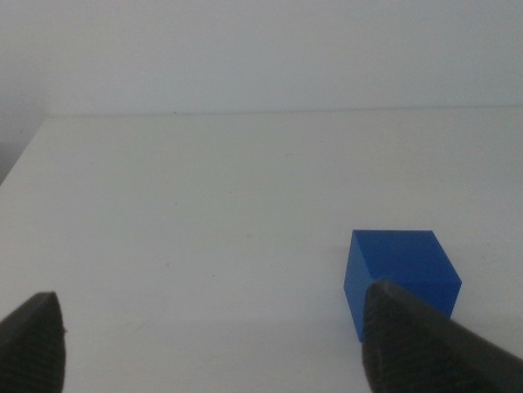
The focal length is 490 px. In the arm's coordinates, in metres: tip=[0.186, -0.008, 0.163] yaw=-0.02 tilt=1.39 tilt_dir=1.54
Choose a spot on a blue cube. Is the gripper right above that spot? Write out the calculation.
Blue cube: pixel (401, 257)
Spot straight below the gripper: below the picture
Error right in the picture ≈ 0.117 m
Error up in the picture ≈ 0.149 m
Picture right, in the arm's axes = (cos(yaw), sin(yaw)) = (cos(-0.02), sin(-0.02)) = (1.000, -0.020)
Picture up, in the arm's axes = (-sin(yaw), cos(yaw)) = (0.020, 1.000)
Move = error right · picture right + error up · picture up = 0.117 · (1.000, -0.020) + 0.149 · (0.020, 1.000) = (0.120, 0.147) m
New position = tip + move = (0.186, -0.008) + (0.120, 0.147) = (0.306, 0.139) m
Length of the move = √(0.120² + 0.147²) = 0.190 m
Lined up (within 0.02 m)? 0.190 ≥ 0.02, so no
